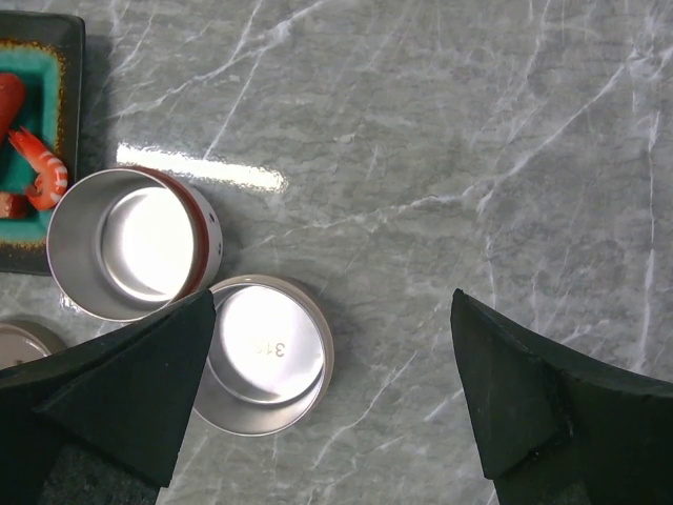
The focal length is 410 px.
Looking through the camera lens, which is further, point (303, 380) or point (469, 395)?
point (303, 380)

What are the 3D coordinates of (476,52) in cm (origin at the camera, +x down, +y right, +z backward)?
(-16.0, 10.7, -33.1)

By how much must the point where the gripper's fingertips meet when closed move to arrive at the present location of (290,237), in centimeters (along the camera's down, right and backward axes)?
(-2.9, -3.9, -19.2)

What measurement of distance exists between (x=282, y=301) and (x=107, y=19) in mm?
279

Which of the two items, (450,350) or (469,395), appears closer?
(469,395)

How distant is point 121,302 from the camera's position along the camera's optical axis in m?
0.326

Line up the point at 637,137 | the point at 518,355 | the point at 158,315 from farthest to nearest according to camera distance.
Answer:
the point at 637,137 → the point at 158,315 → the point at 518,355

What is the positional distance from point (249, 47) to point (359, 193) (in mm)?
150

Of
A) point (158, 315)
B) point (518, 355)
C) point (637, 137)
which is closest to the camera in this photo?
point (518, 355)

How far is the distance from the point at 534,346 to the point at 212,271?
0.898 feet

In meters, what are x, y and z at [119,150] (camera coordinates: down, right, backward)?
(-0.084, -0.190, -0.347)

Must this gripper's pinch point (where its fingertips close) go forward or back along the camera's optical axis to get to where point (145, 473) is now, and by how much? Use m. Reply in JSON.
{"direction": "back", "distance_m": 0.049}

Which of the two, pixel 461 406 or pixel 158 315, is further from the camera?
pixel 461 406

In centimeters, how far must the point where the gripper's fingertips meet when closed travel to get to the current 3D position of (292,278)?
19.5

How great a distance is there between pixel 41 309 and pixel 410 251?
32.0cm

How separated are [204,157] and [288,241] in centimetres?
9.9

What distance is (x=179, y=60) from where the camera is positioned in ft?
1.122

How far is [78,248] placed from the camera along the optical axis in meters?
0.318

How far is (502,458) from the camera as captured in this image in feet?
0.327

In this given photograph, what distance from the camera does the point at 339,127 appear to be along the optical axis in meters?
0.337

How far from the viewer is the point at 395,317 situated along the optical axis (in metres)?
0.339

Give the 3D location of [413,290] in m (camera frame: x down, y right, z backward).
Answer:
(0.033, 0.057, -0.338)

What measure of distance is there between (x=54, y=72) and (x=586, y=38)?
16.85 inches

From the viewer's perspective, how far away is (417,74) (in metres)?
0.333

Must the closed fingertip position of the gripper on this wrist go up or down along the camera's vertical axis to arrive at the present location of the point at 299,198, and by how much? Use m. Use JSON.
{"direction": "up", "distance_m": 0.061}

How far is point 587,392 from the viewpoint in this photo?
0.065 meters

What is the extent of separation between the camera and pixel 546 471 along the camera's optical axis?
0.078m
